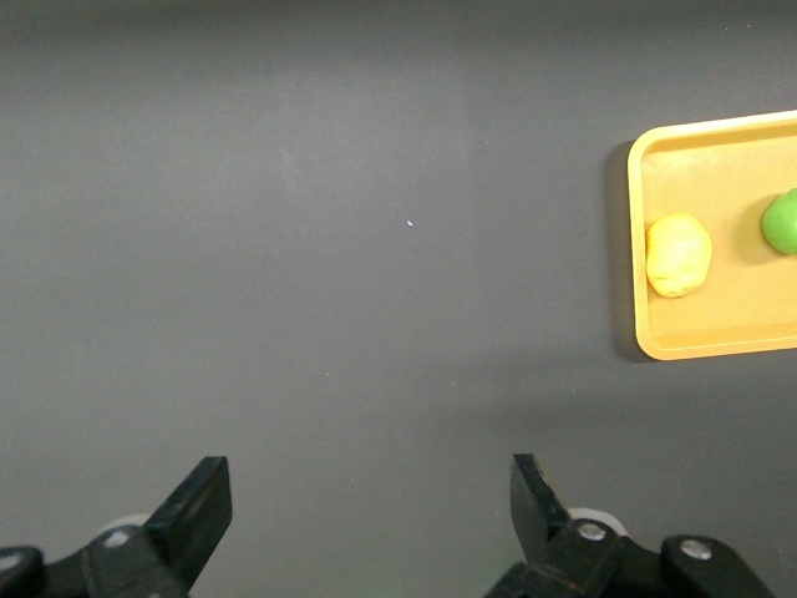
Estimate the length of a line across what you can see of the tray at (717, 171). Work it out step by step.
Actual span ≈ 26.3 cm
Opposite edges: (711, 121), (722, 354)
Span in pixels = √((722 - 711)² + (354 - 121)²) = 233 px
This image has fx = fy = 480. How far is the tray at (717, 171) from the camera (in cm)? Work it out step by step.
Depth = focal length · actual span / span in pixels = 480 · 26.3 / 233 = 54.2 cm
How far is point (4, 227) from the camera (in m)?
0.608
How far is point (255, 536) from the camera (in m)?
0.654
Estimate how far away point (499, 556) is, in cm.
64.1
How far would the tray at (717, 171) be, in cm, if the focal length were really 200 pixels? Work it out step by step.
Depth = focal length · actual span / span in pixels = 200 · 26.3 / 233 = 22.6 cm
